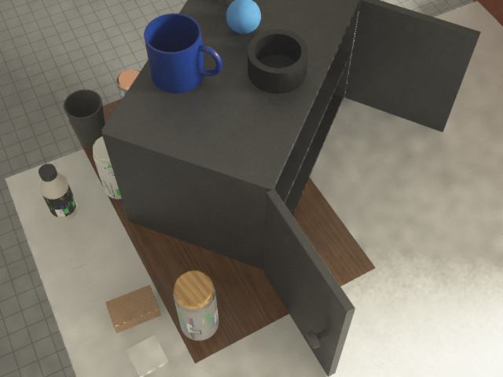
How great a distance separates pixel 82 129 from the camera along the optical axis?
1310 millimetres

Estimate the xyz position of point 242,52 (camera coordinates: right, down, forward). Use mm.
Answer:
(-15, -231, 1151)

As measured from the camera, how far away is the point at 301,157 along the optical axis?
1190 mm

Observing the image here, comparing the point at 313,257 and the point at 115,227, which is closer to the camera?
the point at 313,257

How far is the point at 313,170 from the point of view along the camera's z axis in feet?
4.414

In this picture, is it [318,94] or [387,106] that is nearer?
[318,94]

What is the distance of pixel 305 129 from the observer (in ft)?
4.014

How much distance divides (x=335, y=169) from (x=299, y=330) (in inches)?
13.76

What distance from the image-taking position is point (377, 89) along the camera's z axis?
4.534 ft

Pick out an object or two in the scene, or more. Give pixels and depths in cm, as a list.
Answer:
- tile (147, 356): 113.1 cm
- box (133, 309): 115.4 cm

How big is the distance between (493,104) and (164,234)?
2.443 ft

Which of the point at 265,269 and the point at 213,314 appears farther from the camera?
the point at 265,269

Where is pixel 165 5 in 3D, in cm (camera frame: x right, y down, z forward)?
(-35.7, -75.9, 281.5)

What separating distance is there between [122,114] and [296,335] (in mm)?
472

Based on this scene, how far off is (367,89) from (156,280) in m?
0.580

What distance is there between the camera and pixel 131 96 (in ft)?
3.602

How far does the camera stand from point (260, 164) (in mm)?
1023

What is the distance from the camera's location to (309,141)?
1209 mm
